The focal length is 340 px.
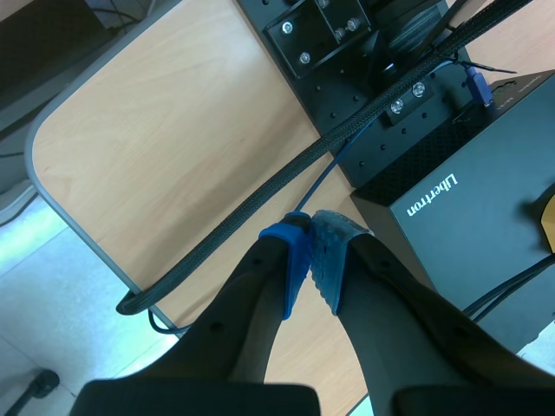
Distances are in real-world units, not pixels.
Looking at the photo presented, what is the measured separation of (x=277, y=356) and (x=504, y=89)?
38.8 centimetres

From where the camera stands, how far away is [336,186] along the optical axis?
0.371 metres

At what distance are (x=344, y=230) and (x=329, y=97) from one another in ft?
0.875

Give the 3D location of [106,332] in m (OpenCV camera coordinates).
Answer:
(-0.551, 0.374, 1.071)

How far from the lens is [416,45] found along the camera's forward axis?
0.974ft

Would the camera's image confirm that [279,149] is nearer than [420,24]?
No

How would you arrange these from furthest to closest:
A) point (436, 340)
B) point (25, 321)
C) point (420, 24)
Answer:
point (25, 321)
point (420, 24)
point (436, 340)

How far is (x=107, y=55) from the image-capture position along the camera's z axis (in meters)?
0.293

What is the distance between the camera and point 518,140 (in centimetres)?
32.5

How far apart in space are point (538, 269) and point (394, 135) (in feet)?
0.628

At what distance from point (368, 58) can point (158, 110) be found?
0.211 meters

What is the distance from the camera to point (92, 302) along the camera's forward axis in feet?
3.423

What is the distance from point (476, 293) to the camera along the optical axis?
0.347 metres

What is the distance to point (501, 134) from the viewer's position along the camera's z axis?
320mm

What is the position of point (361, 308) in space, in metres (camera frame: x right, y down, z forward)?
(0.023, 0.027, 0.096)

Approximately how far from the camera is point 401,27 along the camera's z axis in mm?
271

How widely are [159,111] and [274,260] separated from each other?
0.266 meters

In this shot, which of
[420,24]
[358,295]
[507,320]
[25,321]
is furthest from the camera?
[25,321]

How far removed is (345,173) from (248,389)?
0.335m

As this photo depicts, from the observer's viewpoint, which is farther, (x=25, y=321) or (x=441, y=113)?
(x=25, y=321)

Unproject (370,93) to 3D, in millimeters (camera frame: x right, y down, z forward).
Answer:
(94, -126, 353)

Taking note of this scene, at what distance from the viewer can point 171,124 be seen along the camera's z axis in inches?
12.50

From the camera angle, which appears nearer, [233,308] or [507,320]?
[233,308]
